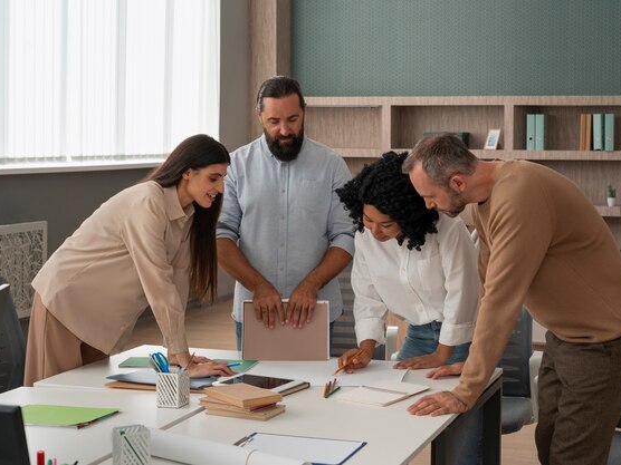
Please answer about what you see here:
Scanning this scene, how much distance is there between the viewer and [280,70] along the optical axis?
30.2ft

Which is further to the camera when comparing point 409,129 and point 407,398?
point 409,129

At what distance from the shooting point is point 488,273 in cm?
275

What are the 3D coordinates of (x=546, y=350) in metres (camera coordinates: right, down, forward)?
(0.70, 0.35, 3.10)

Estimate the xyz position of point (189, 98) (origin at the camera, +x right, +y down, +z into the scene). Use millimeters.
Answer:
(-967, -1070, 8367)

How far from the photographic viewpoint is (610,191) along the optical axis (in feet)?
26.1

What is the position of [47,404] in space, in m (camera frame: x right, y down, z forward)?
(-0.71, 0.47, 2.85)

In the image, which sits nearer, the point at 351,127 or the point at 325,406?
the point at 325,406

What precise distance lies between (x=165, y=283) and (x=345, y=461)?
3.20 ft

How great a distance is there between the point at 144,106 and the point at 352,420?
5.38m

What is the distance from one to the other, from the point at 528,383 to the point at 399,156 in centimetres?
112

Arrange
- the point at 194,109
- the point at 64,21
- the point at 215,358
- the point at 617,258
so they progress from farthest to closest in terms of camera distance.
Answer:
the point at 194,109
the point at 64,21
the point at 215,358
the point at 617,258

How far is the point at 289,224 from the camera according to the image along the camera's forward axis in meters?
3.92

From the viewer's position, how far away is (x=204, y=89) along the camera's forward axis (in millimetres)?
8616

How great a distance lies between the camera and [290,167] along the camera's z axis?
3953 mm

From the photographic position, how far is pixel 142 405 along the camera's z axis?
9.42 feet

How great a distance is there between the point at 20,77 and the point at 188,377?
393cm

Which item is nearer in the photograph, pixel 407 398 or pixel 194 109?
pixel 407 398

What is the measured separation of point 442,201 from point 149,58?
17.4 feet

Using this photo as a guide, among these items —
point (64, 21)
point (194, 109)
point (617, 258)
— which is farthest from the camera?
point (194, 109)

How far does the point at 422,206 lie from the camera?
3152mm

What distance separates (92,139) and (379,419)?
15.8 ft

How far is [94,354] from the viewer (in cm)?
349
